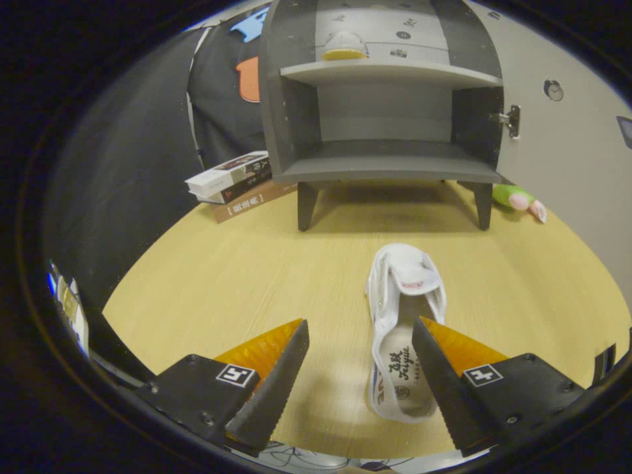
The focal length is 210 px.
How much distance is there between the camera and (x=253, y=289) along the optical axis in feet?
0.942

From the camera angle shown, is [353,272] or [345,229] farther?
[345,229]

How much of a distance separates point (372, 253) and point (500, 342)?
241 millimetres

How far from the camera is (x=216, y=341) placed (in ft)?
0.697

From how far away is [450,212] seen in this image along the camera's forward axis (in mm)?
393

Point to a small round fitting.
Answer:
(553, 90)

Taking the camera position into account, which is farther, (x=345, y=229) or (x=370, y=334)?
(x=345, y=229)

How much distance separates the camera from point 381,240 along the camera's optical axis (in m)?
0.348

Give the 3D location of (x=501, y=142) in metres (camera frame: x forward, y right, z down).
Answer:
(0.205, 0.287, -0.183)

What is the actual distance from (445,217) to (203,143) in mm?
972

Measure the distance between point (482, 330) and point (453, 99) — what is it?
57.6 cm

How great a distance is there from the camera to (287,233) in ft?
1.337

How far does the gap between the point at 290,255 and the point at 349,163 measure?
19.5cm

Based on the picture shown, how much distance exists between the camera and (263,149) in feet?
2.442

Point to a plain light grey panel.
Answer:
[581, 164]

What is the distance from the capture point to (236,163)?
1.698 feet

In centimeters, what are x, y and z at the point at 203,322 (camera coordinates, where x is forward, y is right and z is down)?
(23.8, -16.3, 13.1)

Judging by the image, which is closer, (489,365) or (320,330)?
(489,365)

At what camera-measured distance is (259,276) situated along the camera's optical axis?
31.2 cm
